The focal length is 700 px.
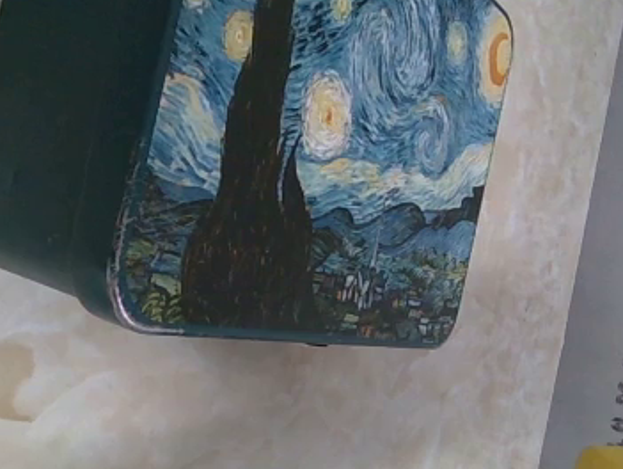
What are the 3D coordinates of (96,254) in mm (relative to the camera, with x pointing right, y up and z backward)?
(-44, -4, -138)

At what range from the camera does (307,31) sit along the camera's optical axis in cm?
17.5

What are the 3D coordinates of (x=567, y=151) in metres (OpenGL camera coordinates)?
(0.208, 0.068, -0.605)

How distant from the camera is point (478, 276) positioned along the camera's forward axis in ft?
1.604

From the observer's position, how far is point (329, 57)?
0.602 ft

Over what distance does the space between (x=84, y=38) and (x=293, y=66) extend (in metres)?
0.051

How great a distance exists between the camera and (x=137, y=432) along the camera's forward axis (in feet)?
0.824

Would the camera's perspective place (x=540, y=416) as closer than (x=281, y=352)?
No

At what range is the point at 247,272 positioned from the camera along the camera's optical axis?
0.558 ft

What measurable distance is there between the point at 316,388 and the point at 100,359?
0.140 metres

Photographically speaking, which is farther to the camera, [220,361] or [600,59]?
[600,59]

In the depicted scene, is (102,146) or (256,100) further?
(256,100)

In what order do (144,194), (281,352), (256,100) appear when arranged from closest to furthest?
(144,194) → (256,100) → (281,352)

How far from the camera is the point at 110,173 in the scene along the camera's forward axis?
139 mm

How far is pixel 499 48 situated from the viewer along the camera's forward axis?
0.269 meters

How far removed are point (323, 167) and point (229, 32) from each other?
0.050m

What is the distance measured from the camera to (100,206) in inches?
5.49

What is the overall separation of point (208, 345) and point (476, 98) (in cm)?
13.7

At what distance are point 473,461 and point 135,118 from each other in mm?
465

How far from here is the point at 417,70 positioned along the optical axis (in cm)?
22.2

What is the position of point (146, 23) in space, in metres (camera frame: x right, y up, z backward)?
(-0.034, 0.044, -0.141)

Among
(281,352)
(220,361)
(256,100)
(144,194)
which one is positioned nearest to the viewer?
(144,194)
